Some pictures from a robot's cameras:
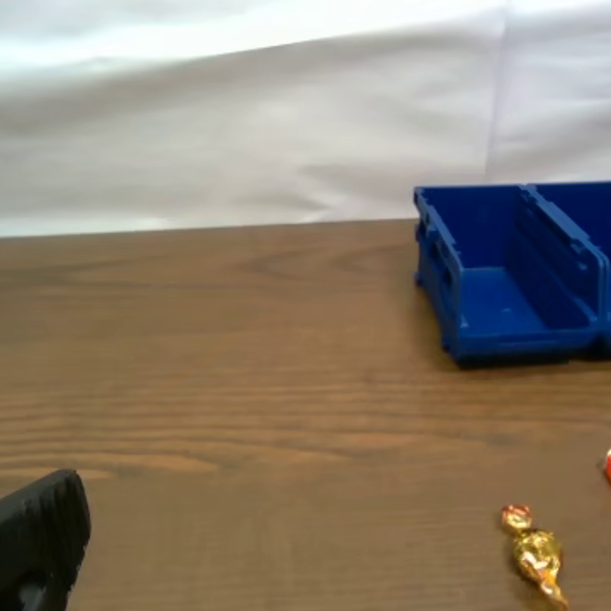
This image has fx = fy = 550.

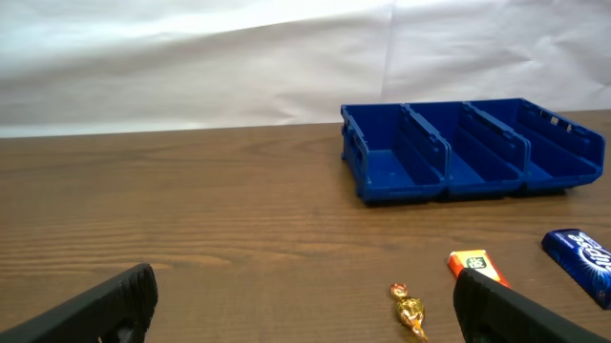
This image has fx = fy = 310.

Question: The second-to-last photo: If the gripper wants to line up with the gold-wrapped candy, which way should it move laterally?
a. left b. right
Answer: b

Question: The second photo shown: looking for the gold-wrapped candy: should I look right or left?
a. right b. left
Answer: a

